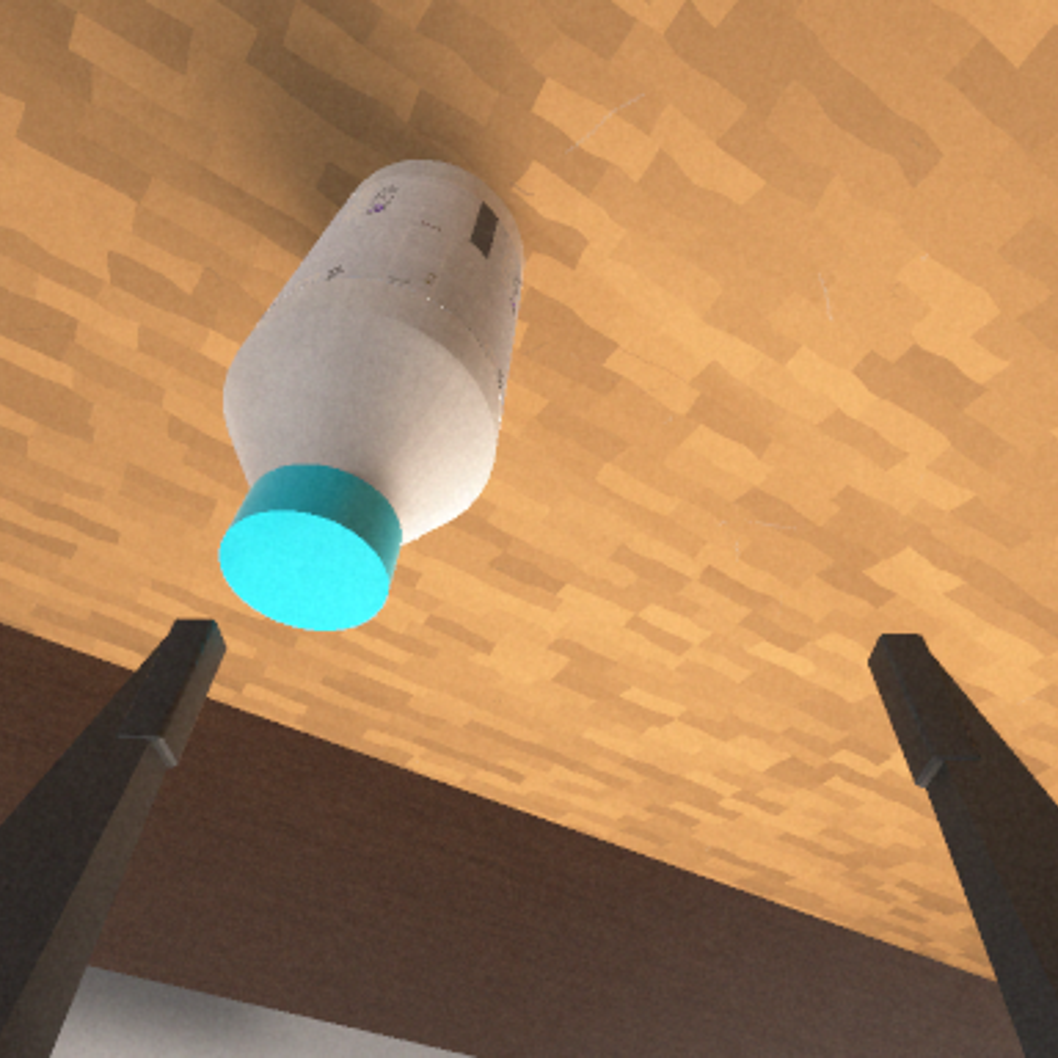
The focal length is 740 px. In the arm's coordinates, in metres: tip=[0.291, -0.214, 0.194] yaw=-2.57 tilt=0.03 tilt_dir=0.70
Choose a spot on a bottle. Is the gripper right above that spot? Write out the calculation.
Bottle: pixel (370, 392)
Where the gripper would land: (565, 264)
Error right in the picture: about -0.035 m
Error up in the picture: about 0.021 m, after correcting for the viewing angle (in raw pixels, the point is below the landing spot)
Picture right, in the arm's axes = (cos(yaw), sin(yaw)) = (cos(-2.57), sin(-2.57)) = (-0.841, -0.541)
Picture up, in the arm's axes = (-sin(yaw), cos(yaw)) = (0.541, -0.841)
Move = error right * picture right + error up * picture up = -0.035 * (-0.841, -0.541) + 0.021 * (0.541, -0.841) = (0.041, 0.001) m
Target = tip + move = (0.291, -0.214) + (0.041, 0.001) = (0.332, -0.213) m
Length of the move = sqrt(0.041^2 + 0.001^2) = 0.041 m
Lined up (within 0.02 m)? 0.041 >= 0.02, so no
